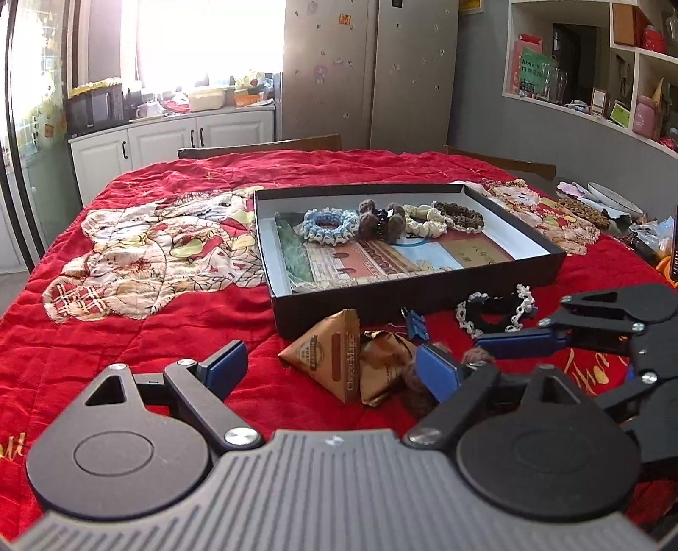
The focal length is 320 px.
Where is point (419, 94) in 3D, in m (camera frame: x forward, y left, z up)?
(1.424, -0.436, 0.909)

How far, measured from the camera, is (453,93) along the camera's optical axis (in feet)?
4.972

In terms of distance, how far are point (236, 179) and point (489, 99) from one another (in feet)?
4.583

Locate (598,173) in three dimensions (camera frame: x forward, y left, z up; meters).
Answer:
(0.797, -0.946, 0.344)

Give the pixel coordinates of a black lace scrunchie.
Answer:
[495,311]

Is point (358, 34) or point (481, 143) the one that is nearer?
point (358, 34)

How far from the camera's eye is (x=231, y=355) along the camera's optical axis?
12.9cm

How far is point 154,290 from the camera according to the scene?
10.49 inches

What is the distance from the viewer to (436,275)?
9.34 inches

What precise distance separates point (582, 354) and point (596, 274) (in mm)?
196

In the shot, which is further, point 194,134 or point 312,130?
point 194,134

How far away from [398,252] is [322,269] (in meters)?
0.088

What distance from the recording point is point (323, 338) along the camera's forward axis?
19.4 cm

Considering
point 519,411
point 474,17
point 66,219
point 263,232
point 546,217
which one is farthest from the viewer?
point 66,219

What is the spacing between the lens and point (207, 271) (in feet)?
0.969

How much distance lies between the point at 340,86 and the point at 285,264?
4.428 ft

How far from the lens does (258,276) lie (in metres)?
0.296

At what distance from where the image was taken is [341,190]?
1.341 feet
